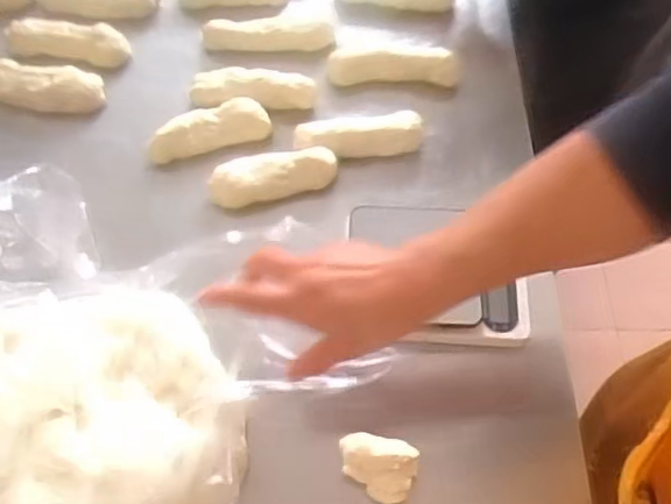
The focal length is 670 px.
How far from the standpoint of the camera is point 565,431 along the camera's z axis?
773 millimetres

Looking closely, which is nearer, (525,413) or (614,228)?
(614,228)

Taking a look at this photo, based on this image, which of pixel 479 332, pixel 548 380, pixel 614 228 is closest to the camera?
pixel 614 228

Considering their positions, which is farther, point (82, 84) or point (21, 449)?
point (82, 84)

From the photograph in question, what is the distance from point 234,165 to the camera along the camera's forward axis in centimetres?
68.3

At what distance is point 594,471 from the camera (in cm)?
63.5

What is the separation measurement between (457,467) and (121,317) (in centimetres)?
41.1

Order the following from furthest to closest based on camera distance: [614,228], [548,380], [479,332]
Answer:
[548,380]
[479,332]
[614,228]

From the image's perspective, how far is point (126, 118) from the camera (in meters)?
0.785

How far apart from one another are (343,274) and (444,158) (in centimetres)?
31.8

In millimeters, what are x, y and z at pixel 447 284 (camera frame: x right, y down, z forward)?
(78, 23, 463)

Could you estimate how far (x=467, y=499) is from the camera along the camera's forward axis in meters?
0.771

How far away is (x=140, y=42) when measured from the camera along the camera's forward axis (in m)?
0.827

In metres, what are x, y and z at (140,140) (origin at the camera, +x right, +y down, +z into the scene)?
(-0.223, -0.128, 0.771)

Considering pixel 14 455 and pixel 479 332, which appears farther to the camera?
pixel 479 332

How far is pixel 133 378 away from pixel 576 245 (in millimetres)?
354

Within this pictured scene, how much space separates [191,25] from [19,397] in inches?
21.01

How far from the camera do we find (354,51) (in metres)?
0.788

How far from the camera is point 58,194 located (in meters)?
0.596

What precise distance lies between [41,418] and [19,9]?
0.589 meters

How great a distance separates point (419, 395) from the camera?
2.224ft

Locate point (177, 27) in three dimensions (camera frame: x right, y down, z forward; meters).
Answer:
(-0.197, -0.281, 0.841)

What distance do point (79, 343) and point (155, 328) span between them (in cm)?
6.3
